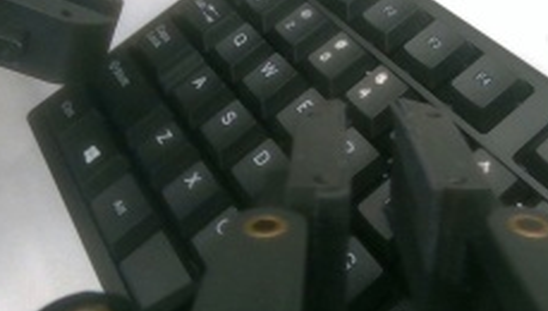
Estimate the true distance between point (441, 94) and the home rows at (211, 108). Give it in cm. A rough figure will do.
7 cm

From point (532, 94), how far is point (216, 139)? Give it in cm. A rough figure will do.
9 cm

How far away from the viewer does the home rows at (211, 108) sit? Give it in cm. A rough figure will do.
16 cm

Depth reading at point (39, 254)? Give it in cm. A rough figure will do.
18 cm

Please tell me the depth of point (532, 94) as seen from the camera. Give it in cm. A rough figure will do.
13 cm

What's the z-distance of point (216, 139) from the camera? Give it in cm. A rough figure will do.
15 cm

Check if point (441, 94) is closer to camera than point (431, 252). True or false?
false

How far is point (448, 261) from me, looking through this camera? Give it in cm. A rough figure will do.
8 cm

